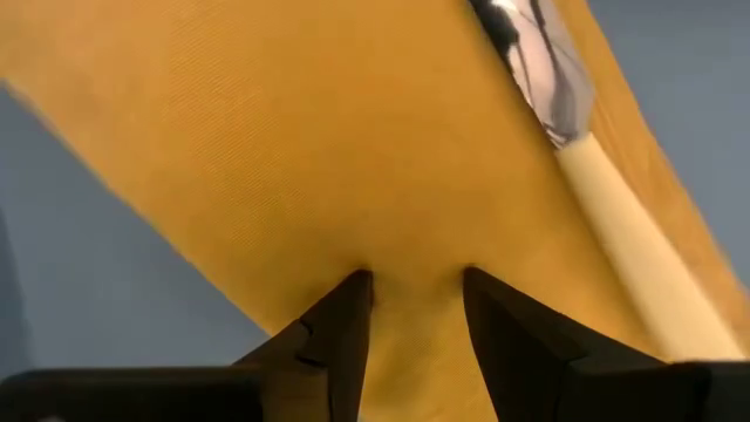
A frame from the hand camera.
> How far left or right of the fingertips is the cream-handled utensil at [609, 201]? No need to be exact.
Right 52 mm
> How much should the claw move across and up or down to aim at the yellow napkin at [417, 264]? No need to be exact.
Right 1 mm and up 7 mm
